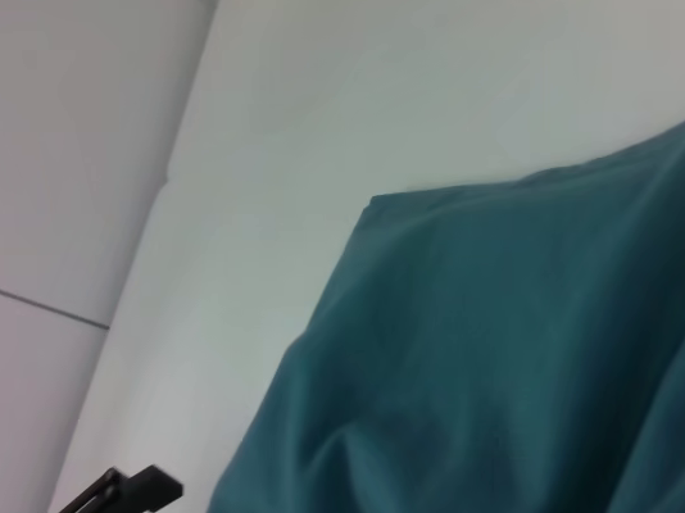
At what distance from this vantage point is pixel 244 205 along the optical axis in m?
0.615

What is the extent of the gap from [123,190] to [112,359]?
0.190 meters

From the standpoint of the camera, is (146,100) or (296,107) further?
(146,100)

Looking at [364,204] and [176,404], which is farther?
[176,404]

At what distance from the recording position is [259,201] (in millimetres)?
594

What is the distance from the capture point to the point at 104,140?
82.8 centimetres

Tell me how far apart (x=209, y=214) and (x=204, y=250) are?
0.037 m

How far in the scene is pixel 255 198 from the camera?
0.601 m

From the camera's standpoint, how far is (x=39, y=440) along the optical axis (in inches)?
30.02

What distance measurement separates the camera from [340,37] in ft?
1.910

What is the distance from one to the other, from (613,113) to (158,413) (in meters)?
0.419

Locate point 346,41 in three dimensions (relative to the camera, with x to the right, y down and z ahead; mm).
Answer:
(3, -156, 571)

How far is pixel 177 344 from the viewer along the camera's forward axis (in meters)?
0.623

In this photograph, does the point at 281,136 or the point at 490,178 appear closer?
the point at 490,178

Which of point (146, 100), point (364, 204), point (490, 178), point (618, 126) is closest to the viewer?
point (618, 126)

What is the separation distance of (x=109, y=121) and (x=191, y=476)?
45.2 cm

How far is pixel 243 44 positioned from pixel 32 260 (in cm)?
29.4

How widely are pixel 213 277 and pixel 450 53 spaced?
0.880 feet

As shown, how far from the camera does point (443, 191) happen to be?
396mm

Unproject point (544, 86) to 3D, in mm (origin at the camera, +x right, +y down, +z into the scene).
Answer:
(95, -80, 365)

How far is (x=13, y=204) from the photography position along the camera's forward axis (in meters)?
0.769

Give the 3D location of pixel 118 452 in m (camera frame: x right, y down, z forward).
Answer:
(-0.182, 0.160, 0.641)

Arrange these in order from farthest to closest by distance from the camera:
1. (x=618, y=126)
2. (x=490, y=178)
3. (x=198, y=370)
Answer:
(x=198, y=370)
(x=490, y=178)
(x=618, y=126)
